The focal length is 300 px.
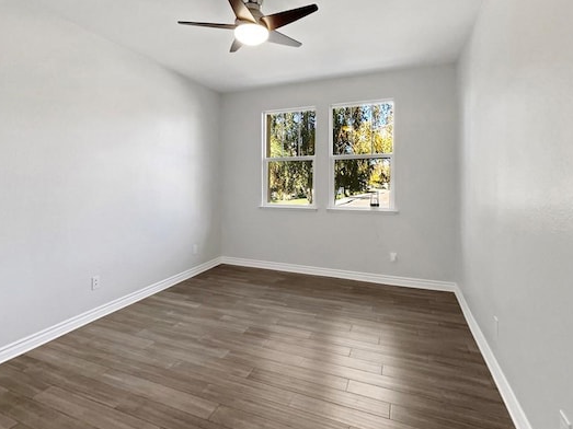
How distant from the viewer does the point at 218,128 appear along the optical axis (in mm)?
4731

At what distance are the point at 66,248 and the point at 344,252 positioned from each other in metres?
3.10

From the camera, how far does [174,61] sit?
11.4ft

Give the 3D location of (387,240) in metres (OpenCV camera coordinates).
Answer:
(1.30, 0.33, 3.92)

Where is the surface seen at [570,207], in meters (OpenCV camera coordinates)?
(1.03, -0.03, 1.10)

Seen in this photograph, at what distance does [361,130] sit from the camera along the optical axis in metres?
4.04

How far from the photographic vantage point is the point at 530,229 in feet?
4.72

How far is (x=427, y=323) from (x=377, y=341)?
640mm

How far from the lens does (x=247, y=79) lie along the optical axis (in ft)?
13.3

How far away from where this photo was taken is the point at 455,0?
2.29 m

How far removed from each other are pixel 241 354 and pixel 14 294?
1.79 meters

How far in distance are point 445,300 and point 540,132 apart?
8.22ft

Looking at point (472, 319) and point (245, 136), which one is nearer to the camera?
point (472, 319)

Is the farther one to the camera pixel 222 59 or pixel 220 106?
pixel 220 106

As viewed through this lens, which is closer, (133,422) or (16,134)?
(133,422)

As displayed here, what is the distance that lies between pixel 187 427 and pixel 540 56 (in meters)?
2.49

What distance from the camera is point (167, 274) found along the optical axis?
387 centimetres

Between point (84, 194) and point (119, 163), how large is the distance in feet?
1.64

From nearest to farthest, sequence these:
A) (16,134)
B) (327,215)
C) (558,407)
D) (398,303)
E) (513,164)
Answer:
(558,407) < (513,164) < (16,134) < (398,303) < (327,215)

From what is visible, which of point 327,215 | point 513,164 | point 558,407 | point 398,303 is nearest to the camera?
point 558,407

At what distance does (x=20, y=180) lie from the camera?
7.64 feet

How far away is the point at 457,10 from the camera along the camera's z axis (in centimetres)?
242

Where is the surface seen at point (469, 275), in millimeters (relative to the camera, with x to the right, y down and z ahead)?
(1704, 564, 2828)
